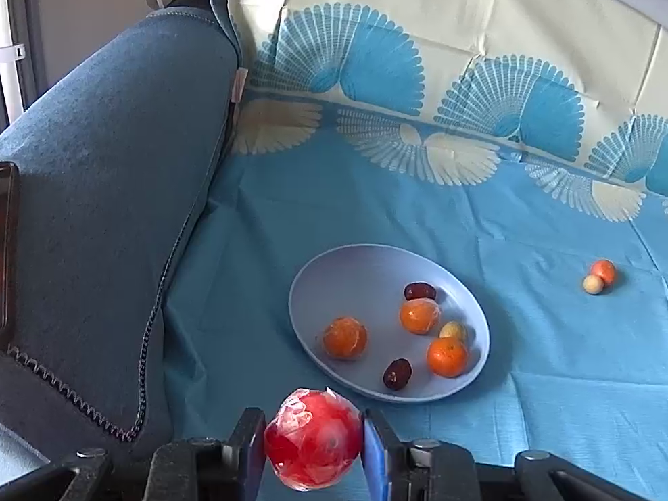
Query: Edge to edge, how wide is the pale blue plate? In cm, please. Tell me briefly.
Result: The estimated width of the pale blue plate is 20.1 cm.
